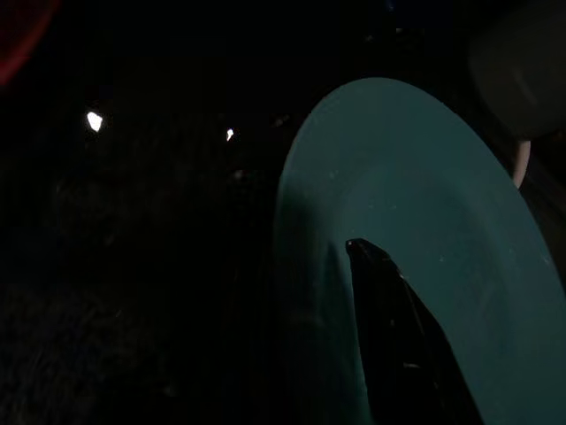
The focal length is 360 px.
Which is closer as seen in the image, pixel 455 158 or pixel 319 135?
pixel 319 135

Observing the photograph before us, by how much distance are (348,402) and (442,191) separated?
13.0 cm

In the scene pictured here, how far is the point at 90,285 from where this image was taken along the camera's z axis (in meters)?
0.108

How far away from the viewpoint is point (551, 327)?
0.192 metres

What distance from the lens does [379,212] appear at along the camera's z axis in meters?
0.153

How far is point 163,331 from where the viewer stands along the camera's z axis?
11.7 centimetres

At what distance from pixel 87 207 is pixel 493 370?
0.190 meters

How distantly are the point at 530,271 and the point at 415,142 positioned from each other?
10.5cm

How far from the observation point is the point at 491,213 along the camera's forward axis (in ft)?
0.688

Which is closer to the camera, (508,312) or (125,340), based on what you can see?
(125,340)

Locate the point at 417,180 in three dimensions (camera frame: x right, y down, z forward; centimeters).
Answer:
(6.5, -1.4, 17.9)

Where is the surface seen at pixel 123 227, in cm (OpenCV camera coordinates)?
(-5.5, 0.6, 12.0)

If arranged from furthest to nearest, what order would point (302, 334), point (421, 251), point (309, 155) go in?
1. point (421, 251)
2. point (309, 155)
3. point (302, 334)

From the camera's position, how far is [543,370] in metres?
0.178

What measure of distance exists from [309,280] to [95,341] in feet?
0.219

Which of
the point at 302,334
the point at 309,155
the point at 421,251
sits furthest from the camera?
the point at 421,251

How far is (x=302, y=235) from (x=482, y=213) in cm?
14.6

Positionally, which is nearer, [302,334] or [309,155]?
[302,334]

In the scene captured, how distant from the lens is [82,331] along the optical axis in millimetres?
104

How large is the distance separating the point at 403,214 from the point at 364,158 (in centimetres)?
3.3

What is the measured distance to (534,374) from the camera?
17.6cm

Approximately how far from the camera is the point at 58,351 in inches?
3.90

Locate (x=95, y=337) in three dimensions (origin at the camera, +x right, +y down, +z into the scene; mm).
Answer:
(-57, 39, 107)
